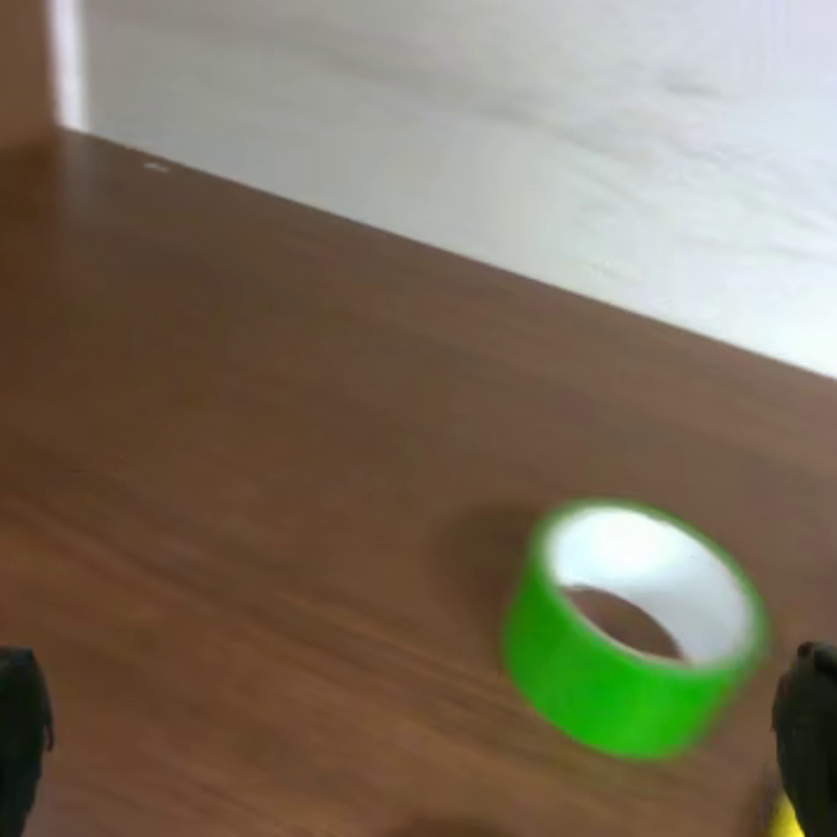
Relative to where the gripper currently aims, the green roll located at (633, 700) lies 2.9 inches to the right and 5.2 inches down.
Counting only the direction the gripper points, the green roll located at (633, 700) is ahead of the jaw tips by 4.8 inches.
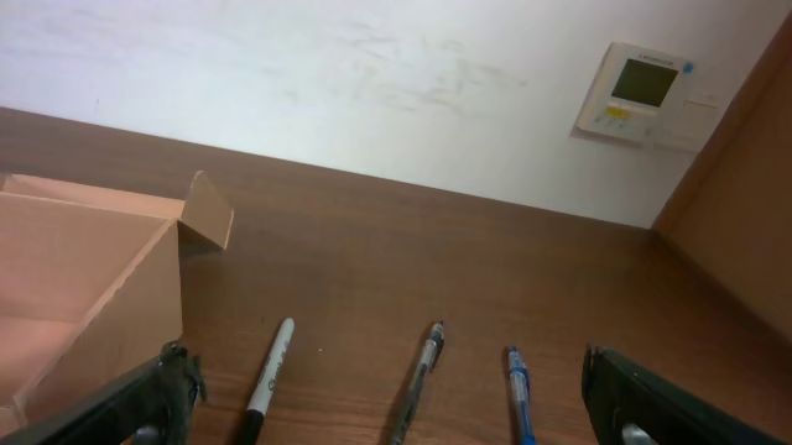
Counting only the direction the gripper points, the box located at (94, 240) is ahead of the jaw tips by 6.0 inches.
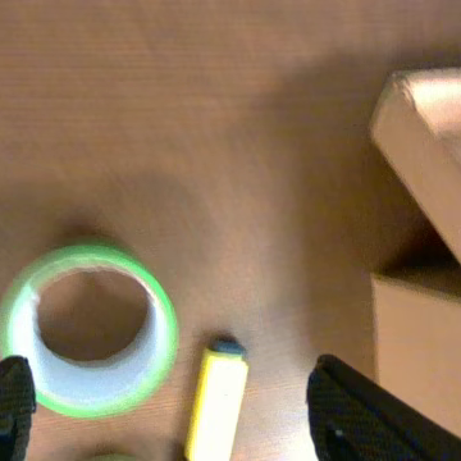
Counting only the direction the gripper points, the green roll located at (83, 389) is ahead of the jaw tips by 4.0 inches.
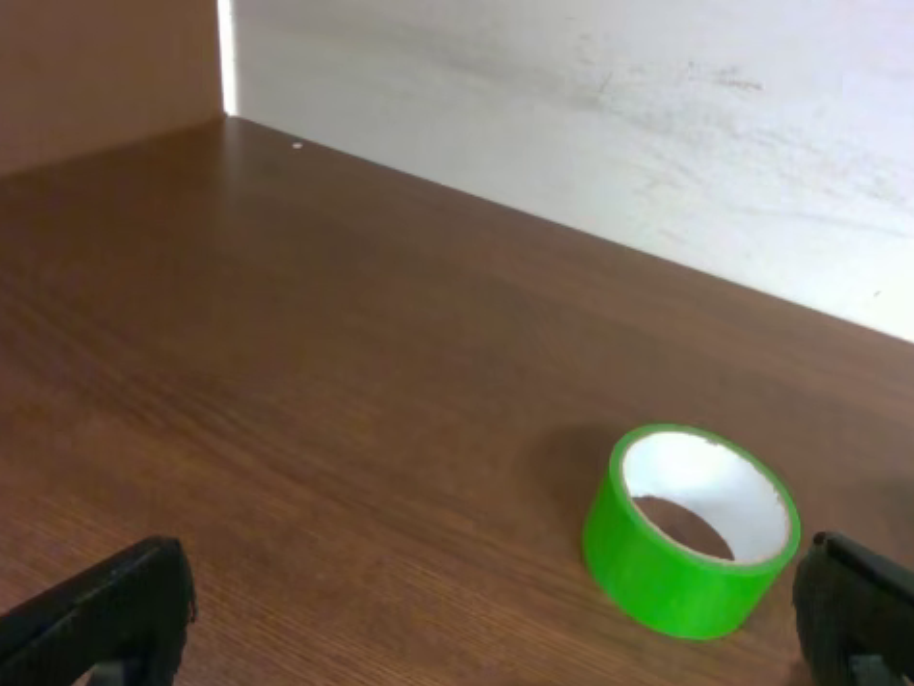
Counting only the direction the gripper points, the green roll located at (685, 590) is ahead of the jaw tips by 4.7 inches.
